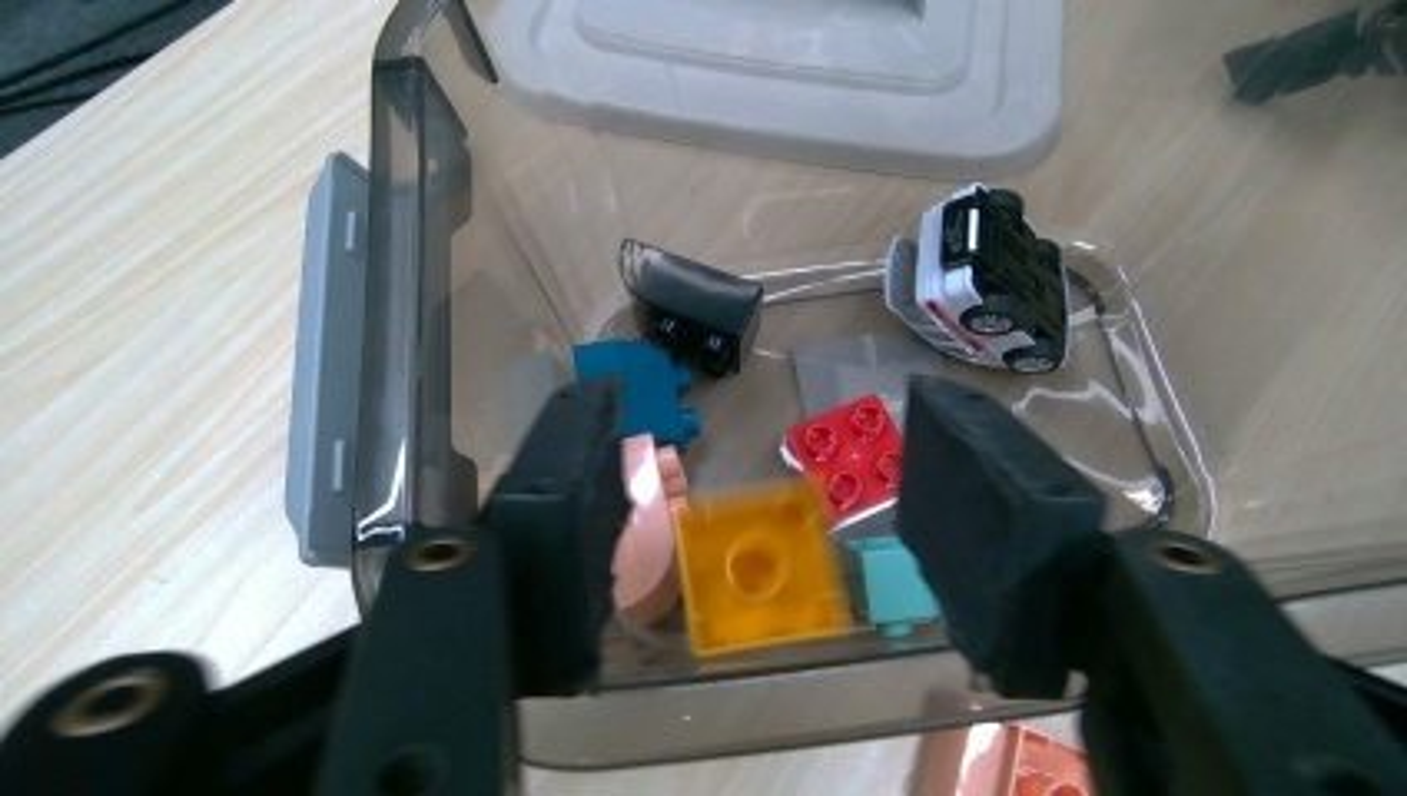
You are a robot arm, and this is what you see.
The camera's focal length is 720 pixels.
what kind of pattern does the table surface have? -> light wood grain
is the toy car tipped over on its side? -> yes, it is
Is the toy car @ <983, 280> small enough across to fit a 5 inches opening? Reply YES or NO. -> YES.
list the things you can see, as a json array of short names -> ["clear plastic bin", "grey lid", "toy car", "black curved piece", "blue block", "red block", "pink piece", "yellow-orange block", "teal block", "salmon-coloured block", "black gripper fingers", "wooden table"]
